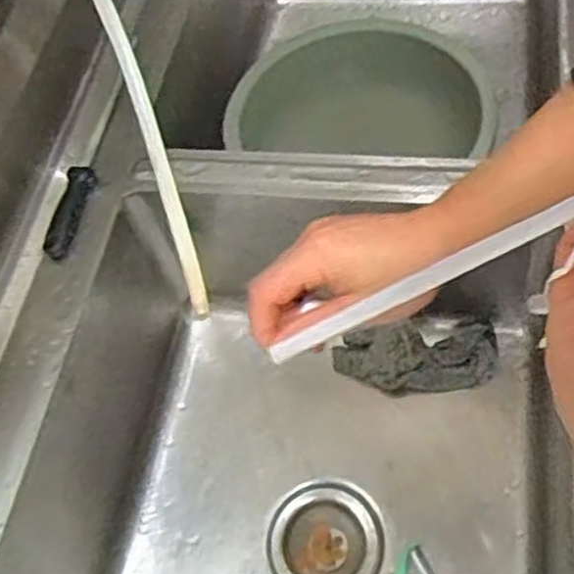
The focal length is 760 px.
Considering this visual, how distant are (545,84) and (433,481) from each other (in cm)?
58.1

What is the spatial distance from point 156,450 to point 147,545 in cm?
9.6

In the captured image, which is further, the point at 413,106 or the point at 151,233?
the point at 413,106

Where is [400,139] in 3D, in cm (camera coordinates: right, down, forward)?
(15.6, -20.3, 102.1)

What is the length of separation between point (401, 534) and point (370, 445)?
9.7 cm

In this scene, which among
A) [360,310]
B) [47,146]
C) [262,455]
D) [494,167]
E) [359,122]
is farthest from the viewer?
[359,122]

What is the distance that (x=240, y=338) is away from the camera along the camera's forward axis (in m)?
0.924

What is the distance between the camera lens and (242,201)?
73.5 cm

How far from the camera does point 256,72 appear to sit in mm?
956

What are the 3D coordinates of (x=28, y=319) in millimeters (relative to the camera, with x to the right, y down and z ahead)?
(-222, 26, 675)

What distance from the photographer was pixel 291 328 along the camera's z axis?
0.459m

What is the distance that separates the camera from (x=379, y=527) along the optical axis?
2.613 ft

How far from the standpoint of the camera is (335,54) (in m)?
0.988

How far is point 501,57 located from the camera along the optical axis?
1.065m

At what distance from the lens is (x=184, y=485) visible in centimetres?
84.4

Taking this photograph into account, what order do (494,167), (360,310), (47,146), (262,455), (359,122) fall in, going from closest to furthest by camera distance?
(360,310), (494,167), (47,146), (262,455), (359,122)

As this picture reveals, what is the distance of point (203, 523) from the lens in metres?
0.825

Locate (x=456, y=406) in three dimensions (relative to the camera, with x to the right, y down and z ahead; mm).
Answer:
(188, 128, 843)

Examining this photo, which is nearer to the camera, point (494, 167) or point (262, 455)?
point (494, 167)

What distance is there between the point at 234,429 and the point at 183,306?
15.4 cm

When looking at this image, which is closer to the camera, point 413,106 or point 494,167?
point 494,167

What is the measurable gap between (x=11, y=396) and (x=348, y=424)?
370 mm
